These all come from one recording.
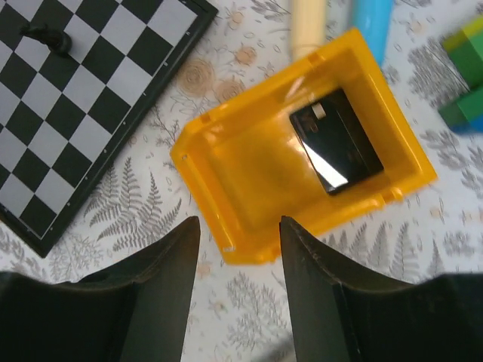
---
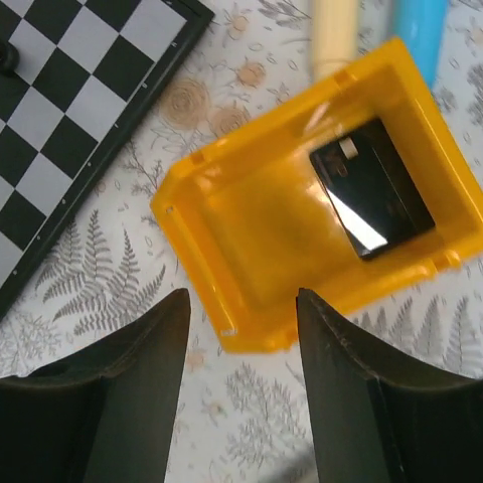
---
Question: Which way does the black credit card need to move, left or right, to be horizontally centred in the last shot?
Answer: left

